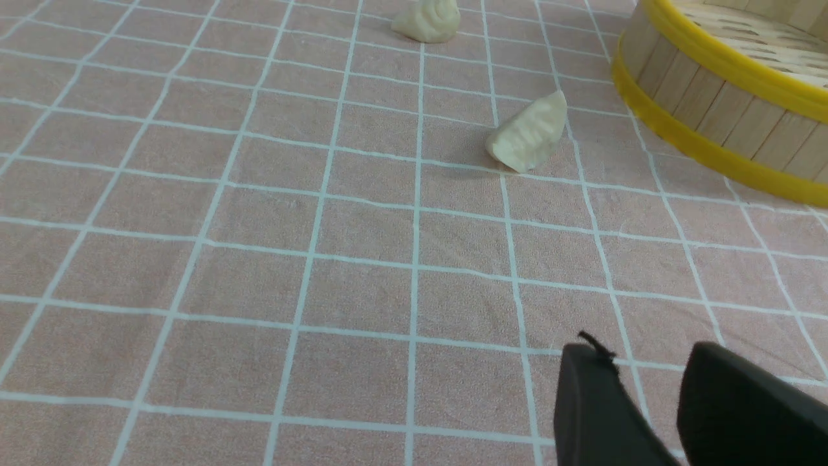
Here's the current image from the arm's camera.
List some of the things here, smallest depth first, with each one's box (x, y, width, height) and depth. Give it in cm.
- round wooden basket: [613, 0, 215, 207]; 32.8 cm
- white seashell: [486, 90, 81, 83]; 34.3 cm

